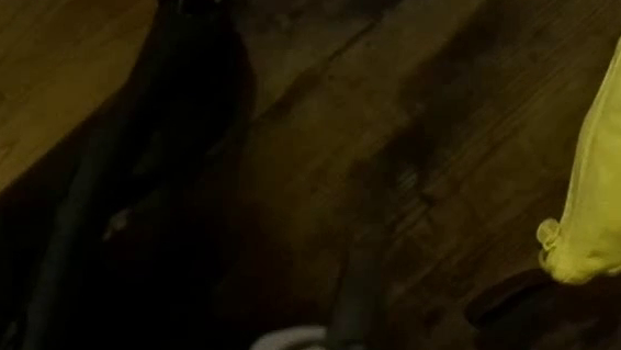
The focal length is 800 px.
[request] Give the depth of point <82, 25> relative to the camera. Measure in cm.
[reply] 118.9 cm
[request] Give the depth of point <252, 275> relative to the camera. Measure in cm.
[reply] 40.0 cm
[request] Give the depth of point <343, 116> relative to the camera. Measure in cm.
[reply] 37.9 cm
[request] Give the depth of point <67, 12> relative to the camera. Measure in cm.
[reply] 118.8 cm
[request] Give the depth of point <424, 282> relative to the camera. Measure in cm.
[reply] 38.9 cm
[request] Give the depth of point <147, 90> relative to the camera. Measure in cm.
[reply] 34.4 cm
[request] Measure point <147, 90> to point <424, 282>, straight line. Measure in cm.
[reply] 15.4 cm
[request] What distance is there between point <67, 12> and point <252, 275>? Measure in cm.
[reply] 88.3 cm
